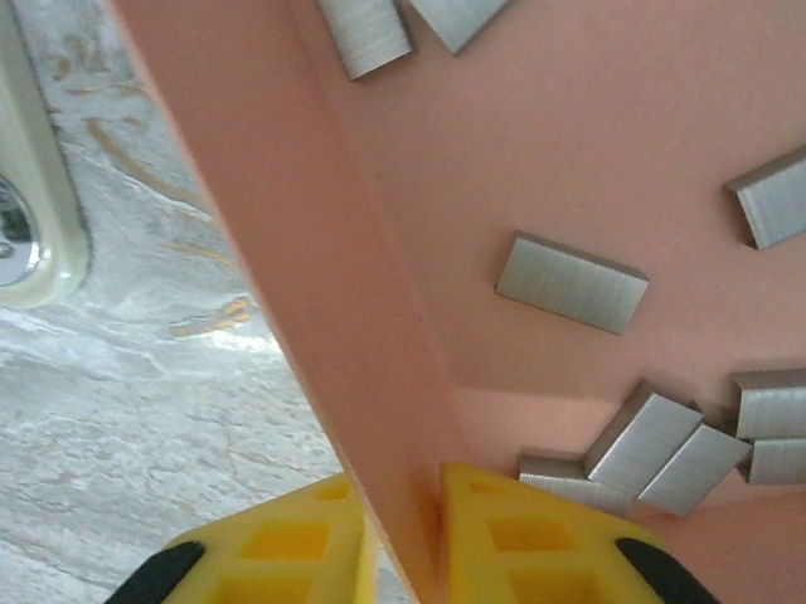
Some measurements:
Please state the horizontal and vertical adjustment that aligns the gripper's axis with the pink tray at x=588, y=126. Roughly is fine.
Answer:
right 32 millimeters, then up 63 millimeters
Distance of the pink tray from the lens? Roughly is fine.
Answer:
87 millimeters
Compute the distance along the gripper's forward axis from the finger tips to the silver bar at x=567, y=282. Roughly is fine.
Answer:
18 millimeters
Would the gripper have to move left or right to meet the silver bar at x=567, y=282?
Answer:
right
